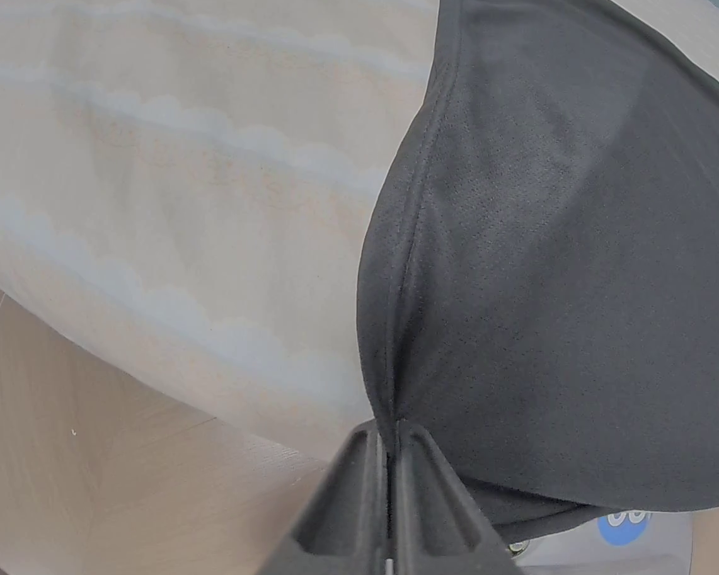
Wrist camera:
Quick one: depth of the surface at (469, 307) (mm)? approx. 108 millimetres
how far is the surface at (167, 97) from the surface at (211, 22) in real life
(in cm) approx. 6.9 centimetres
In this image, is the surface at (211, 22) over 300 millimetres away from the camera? no
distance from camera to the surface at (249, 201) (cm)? approx. 11.8 centimetres
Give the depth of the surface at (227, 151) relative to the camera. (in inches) approx. 4.9 inches
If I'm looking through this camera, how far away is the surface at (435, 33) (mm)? approx. 157 millimetres
